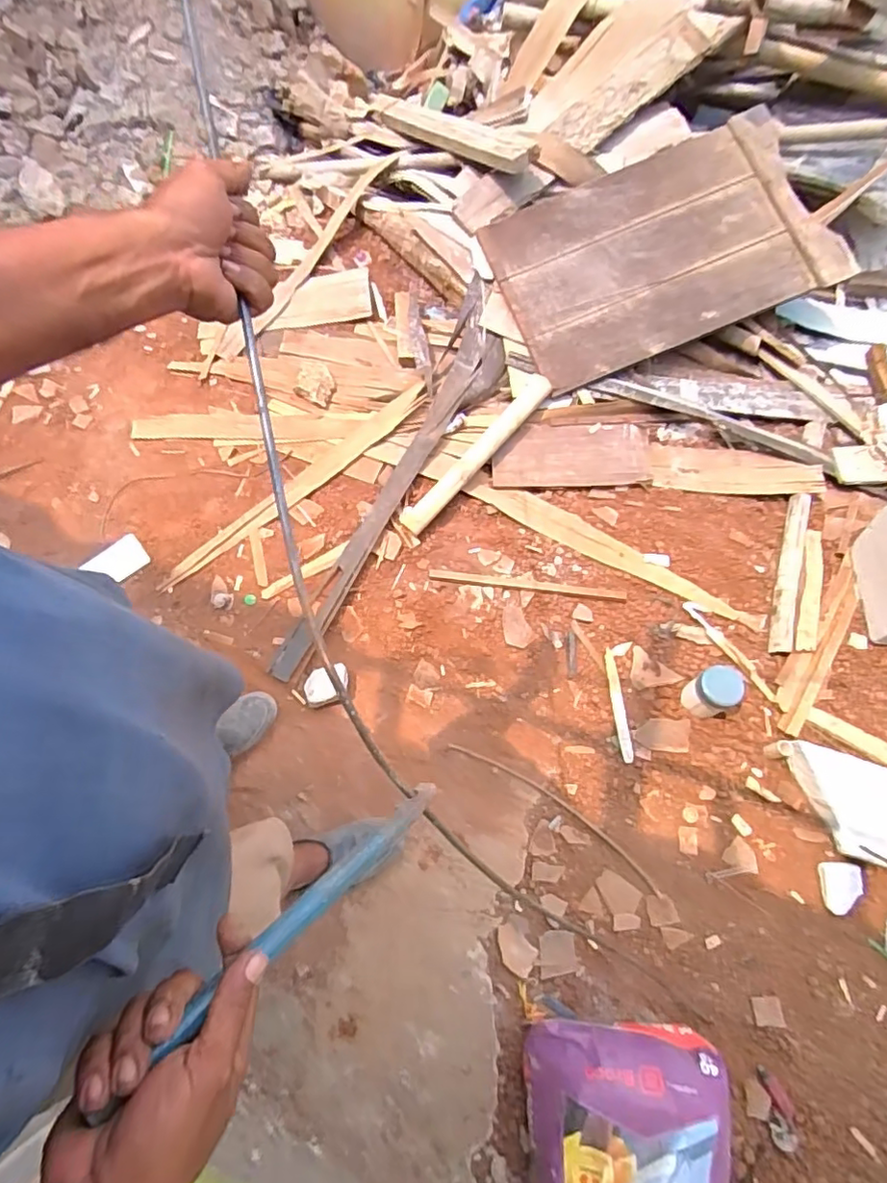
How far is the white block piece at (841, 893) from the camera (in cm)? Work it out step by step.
Edges: (841, 861), (841, 917)
True span ≈ 11.5 cm
Apparent span = 917 - 861 = 56 px
Focal length ≈ 590 px
Depth = focal length * true span / apparent span = 590 * 11.5 / 56 = 121.2 cm
